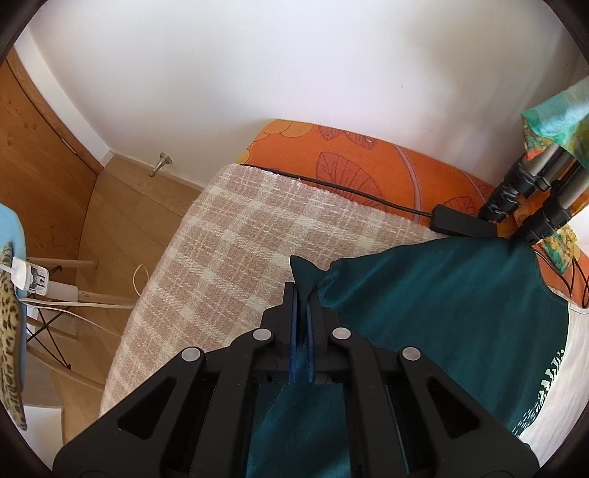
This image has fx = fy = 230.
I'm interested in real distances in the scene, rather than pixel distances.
The spot at (147,232) and the spot at (386,155) are 724 mm apart.
The spot at (388,284) and the spot at (227,171) are 185 mm apart.
The spot at (236,122) and the spot at (373,90) are 213 mm apart.
Of the spot at (236,122) and the spot at (386,155), the one in front from the camera's view is the spot at (386,155).
Out of the spot at (147,232) and the spot at (227,171), the one further from the camera is the spot at (147,232).
The distance from the camera to the spot at (373,90) is 170 mm.
